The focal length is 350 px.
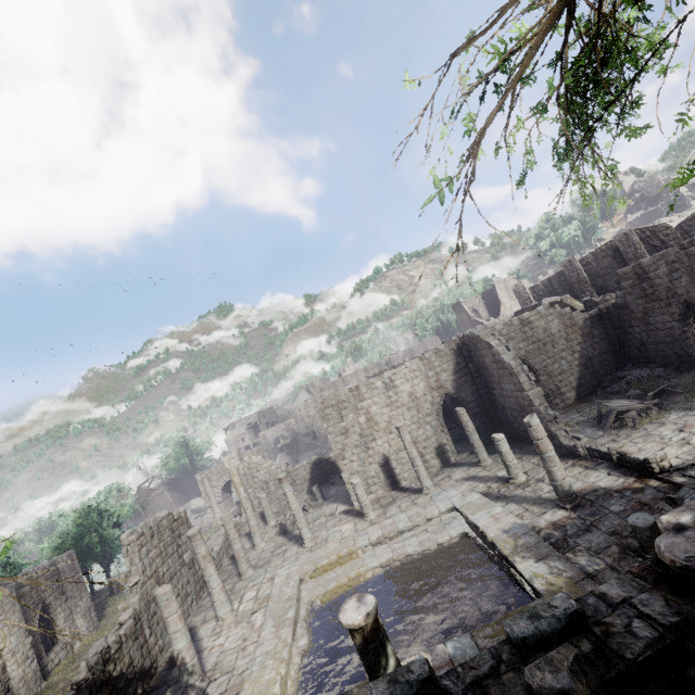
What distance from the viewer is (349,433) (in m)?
21.5

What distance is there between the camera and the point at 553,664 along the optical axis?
2.41 m

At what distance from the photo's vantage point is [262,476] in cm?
3050

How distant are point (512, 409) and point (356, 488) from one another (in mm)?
9682

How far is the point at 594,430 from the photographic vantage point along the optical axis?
1756 cm

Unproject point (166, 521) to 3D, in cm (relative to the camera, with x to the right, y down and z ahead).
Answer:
(-912, 879, 1753)

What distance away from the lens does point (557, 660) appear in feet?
7.93

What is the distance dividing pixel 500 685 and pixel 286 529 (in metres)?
22.2

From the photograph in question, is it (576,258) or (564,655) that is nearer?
(564,655)

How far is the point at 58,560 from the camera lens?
2433 cm

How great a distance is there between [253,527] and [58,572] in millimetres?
15163

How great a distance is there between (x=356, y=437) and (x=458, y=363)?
813cm

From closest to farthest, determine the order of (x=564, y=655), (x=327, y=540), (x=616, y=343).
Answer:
(x=564, y=655)
(x=327, y=540)
(x=616, y=343)

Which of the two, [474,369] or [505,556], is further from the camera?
[474,369]

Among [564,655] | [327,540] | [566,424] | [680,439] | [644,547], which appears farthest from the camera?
[566,424]

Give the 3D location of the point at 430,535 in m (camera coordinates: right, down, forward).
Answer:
(3.56, 8.07, 14.89)

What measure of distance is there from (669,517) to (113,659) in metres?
16.3

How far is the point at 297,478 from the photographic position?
3066cm

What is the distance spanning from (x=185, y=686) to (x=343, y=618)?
10.3 m

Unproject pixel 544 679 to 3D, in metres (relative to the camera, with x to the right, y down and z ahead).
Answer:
(1.33, 2.24, 2.35)

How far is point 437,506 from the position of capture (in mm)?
15961

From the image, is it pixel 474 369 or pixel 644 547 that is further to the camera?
pixel 474 369

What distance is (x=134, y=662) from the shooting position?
1234cm
